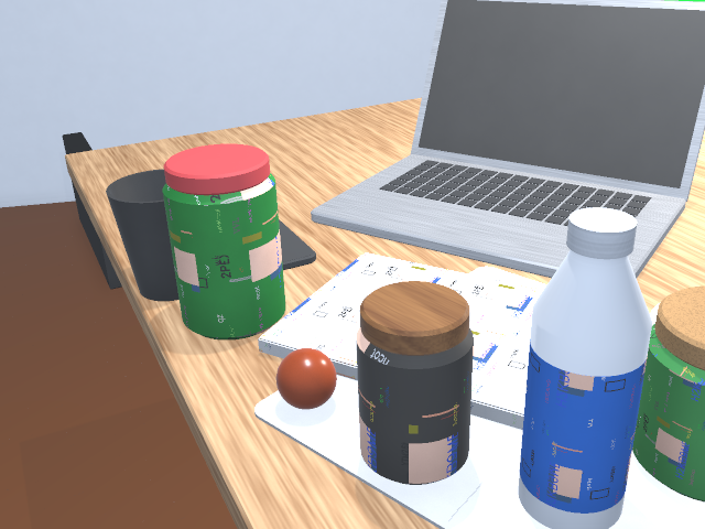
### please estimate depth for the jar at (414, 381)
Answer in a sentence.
The z-distance from the camera to the jar at (414, 381) is 39.6 centimeters.

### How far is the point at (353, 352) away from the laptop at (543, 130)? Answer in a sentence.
The laptop at (543, 130) lies at a distance from the point at (353, 352) of about 44.1 centimeters.

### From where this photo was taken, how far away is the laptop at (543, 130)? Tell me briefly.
The camera depth at the laptop at (543, 130) is 86.1 centimeters.

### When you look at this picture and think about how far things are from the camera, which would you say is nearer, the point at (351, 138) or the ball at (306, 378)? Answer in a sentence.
Comparing how far the point at (351, 138) and the ball at (306, 378) are from the camera, the nearer is the ball at (306, 378).

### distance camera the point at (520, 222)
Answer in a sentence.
Measured from the camera, the point at (520, 222) is 74.4 centimeters away.

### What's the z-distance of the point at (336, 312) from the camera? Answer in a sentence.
The photo places the point at (336, 312) at a depth of 59.3 centimeters.

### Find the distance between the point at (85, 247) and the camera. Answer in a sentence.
The distance between the lens and the point at (85, 247) is 268.9 centimeters.

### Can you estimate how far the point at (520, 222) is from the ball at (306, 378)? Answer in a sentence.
The ball at (306, 378) and the point at (520, 222) are 34.7 centimeters apart.

